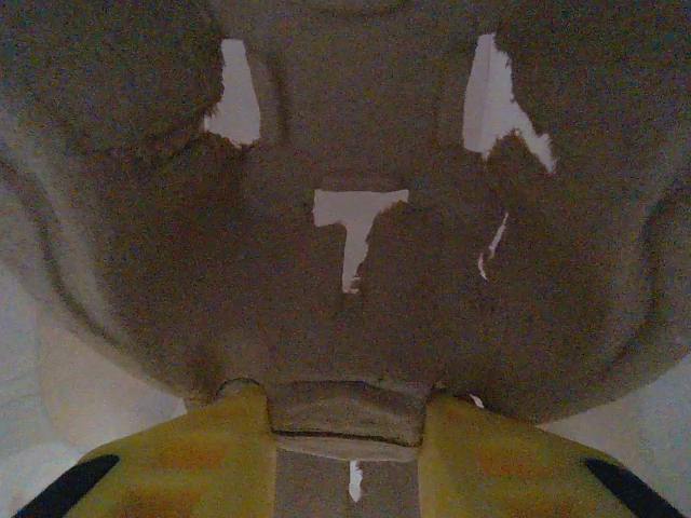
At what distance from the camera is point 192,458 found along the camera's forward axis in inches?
2.84

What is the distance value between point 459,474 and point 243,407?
0.041 m

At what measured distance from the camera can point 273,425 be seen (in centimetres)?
8.2

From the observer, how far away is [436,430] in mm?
74

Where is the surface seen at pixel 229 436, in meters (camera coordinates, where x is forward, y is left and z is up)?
(0.071, 0.019, -0.030)

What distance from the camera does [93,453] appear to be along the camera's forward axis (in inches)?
2.56

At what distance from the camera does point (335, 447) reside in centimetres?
8.7

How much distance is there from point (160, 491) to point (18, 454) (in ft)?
0.497

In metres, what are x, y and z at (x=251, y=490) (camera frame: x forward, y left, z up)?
(0.062, 0.014, -0.034)

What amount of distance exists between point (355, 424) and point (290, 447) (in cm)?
1.5

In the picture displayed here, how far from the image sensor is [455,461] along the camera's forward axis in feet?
0.209

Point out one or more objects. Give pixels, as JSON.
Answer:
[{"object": "pulp cup carrier", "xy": [346, 248]}]

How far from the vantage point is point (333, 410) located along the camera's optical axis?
8.2 cm

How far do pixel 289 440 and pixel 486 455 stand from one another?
38 millimetres

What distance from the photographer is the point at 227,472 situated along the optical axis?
61mm
